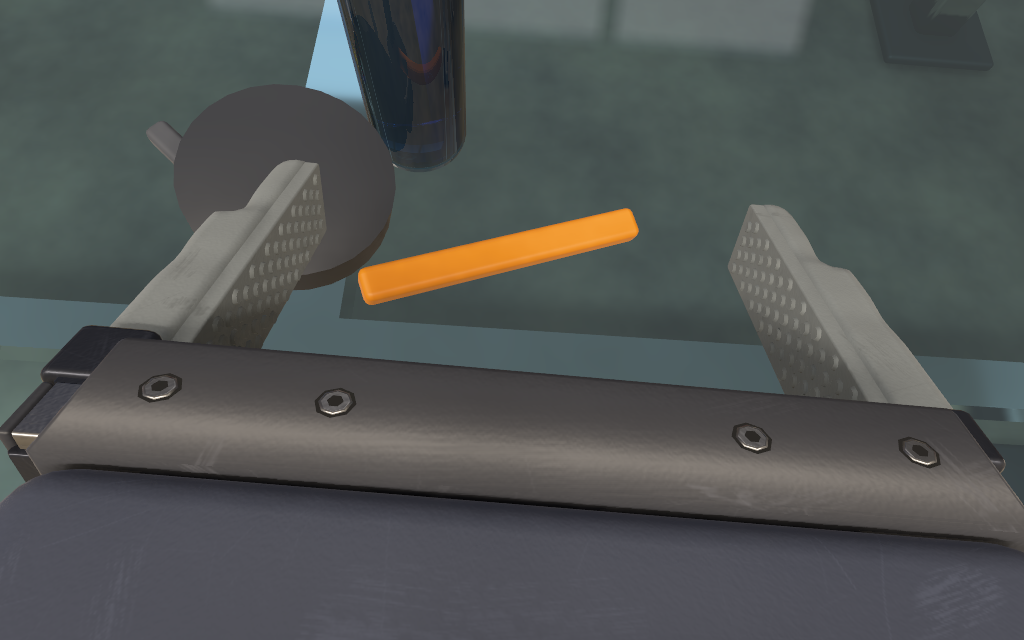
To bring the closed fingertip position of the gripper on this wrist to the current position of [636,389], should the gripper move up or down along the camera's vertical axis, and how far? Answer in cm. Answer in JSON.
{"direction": "down", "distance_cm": 3.7}

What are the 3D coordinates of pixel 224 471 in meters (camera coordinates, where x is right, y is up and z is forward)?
(-0.031, -0.016, 0.064)

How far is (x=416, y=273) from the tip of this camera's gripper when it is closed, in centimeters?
15.1

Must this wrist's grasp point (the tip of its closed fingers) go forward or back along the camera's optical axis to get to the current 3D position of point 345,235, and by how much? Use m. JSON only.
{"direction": "forward", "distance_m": 0.153}

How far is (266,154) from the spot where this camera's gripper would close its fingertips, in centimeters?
20.7

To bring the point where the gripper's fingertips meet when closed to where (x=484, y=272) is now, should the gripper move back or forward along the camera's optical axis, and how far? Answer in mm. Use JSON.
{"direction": "forward", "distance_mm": 153}

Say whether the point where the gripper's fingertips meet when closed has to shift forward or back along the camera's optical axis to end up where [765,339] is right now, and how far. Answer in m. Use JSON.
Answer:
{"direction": "back", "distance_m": 0.021}

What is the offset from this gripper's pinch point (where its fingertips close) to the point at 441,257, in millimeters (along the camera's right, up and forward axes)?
(-41, 4, 147)

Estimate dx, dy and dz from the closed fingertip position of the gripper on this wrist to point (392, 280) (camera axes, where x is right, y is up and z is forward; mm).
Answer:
(-65, -8, 137)

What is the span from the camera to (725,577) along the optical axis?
0.058m

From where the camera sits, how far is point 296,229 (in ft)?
0.460

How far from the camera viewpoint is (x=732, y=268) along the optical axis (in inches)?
6.40

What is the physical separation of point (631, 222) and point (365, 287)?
15.4cm

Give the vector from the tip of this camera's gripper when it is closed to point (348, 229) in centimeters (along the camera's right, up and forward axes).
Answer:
(-9.1, 2.0, 15.4)

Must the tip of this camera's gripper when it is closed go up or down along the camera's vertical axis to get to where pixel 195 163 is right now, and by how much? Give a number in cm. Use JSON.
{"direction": "up", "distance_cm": 5.1}

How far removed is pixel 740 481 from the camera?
68 millimetres

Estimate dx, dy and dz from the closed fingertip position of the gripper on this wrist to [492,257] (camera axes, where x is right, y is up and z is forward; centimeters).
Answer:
(-1.6, 0.5, 15.4)

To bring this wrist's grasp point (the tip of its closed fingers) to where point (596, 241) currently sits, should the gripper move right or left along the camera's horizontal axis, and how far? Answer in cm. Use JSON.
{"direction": "right", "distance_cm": 4.2}

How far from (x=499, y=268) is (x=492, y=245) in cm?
1.3
